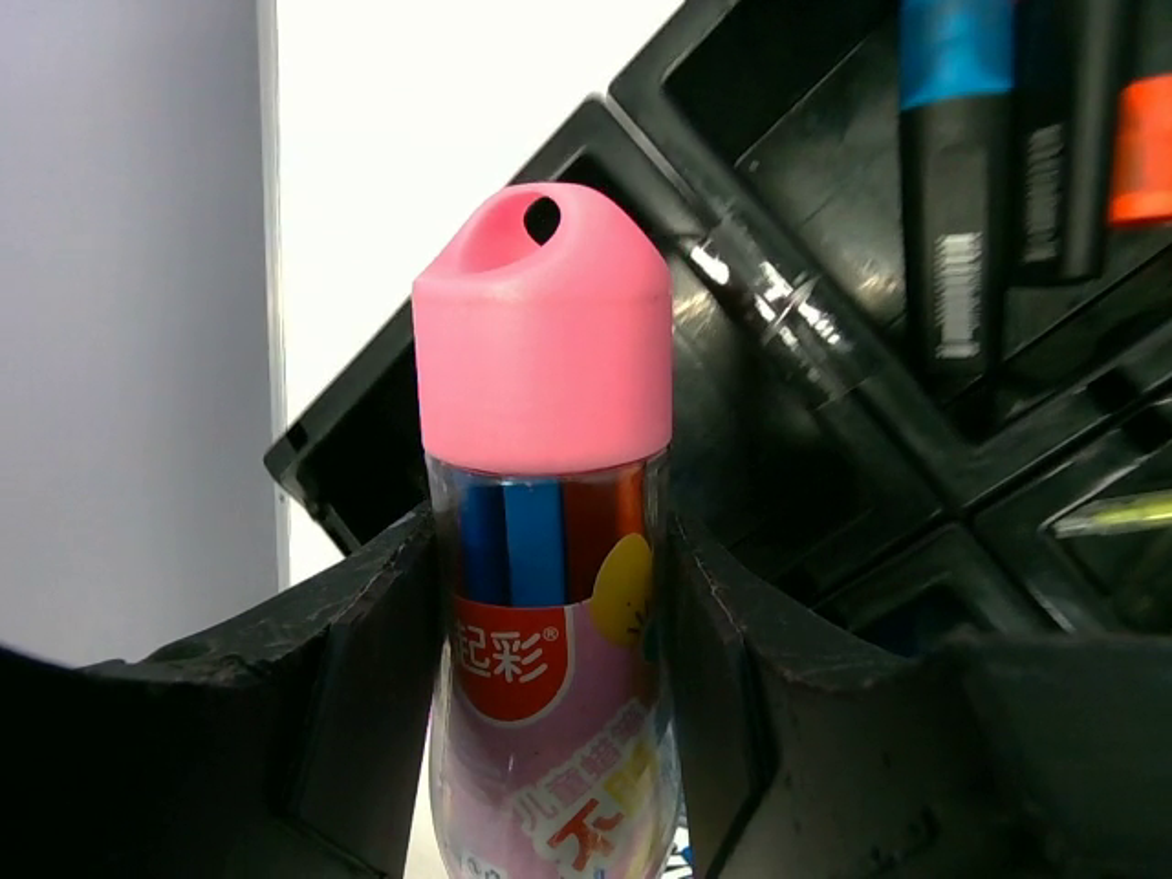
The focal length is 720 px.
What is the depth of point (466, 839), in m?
0.130
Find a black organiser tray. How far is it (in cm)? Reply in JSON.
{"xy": [792, 163], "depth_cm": 21.8}
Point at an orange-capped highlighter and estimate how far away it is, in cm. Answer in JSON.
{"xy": [1141, 191], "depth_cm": 16.9}
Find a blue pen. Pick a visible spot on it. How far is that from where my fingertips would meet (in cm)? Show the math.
Where the fingertips would meet: at (556, 526), depth ≈ 14.9 cm
Blue pen: at (531, 502), depth ≈ 11.3 cm
Ahead = object depth - fingertip depth = 11.3 - 14.9 = -3.6 cm
Right of the fingertips ≈ -0.2 cm
Down from the fingertips ≈ -0.8 cm
Total distance = √(ahead² + right² + down²) = √((-3.6)² + (-0.2)² + (-0.8)²) = 3.7 cm
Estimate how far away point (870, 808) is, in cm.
5.0
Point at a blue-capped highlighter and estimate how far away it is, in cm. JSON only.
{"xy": [954, 41], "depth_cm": 18.4}
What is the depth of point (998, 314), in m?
0.194
